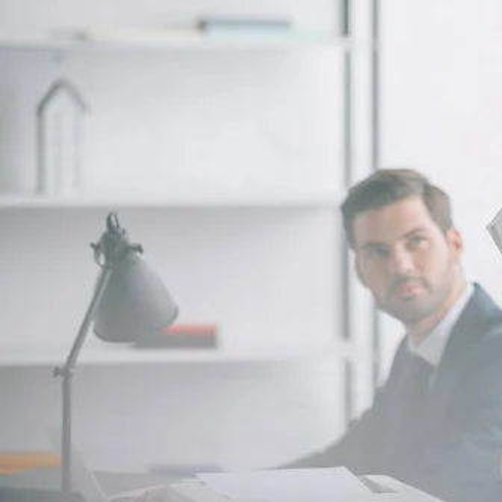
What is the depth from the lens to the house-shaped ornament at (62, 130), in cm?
487.5
